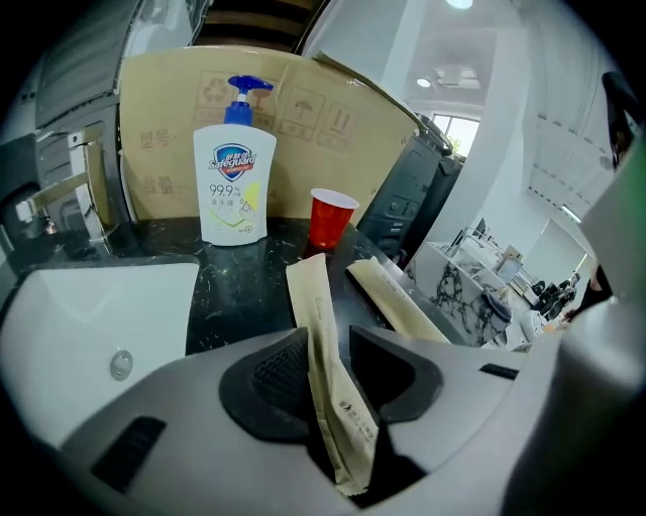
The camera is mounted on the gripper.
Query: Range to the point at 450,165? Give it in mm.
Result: 865mm
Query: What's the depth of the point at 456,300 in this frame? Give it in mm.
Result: 452mm
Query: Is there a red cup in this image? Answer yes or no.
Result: yes
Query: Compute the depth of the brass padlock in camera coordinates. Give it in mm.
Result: There isn't a brass padlock in this view.
